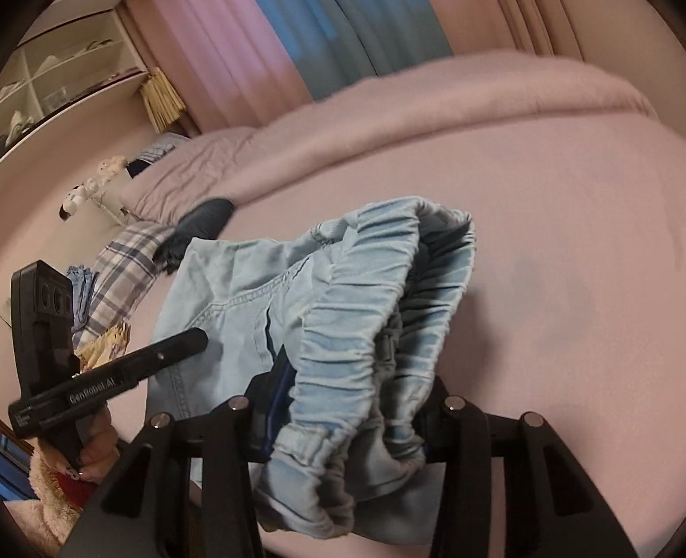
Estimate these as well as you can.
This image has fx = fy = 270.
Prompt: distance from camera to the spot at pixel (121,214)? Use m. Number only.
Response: 0.89

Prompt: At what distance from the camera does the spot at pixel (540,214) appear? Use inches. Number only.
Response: 9

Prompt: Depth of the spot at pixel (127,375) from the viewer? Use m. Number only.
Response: 0.13

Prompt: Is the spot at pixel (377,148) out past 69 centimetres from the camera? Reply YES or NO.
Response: NO

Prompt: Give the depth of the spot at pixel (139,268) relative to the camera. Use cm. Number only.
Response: 68

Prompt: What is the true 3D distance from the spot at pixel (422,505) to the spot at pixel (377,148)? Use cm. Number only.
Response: 61

